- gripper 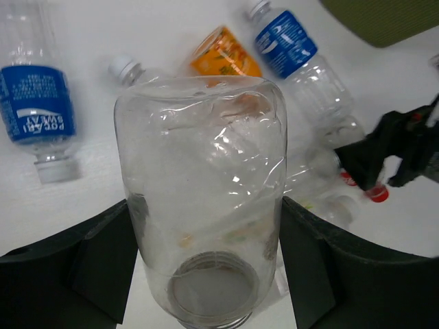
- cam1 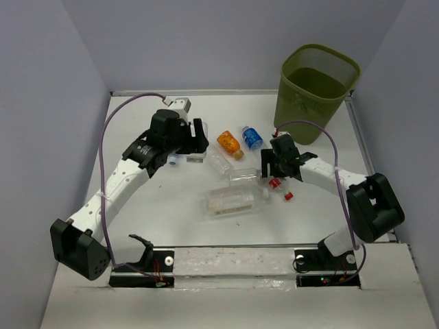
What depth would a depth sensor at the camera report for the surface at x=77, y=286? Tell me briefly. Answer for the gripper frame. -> 3.0 in from the camera.
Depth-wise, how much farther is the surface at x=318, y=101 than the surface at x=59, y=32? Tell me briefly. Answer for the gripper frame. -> 4.3 in farther.
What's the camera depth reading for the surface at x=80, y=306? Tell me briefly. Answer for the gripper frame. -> About 3.1 in.
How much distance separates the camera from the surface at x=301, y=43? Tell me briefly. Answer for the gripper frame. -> 13.8 in, roughly.
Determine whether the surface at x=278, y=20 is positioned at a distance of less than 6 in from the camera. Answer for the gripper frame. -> No.
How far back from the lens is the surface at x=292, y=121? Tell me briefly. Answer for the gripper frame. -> Maybe 16.2 in.
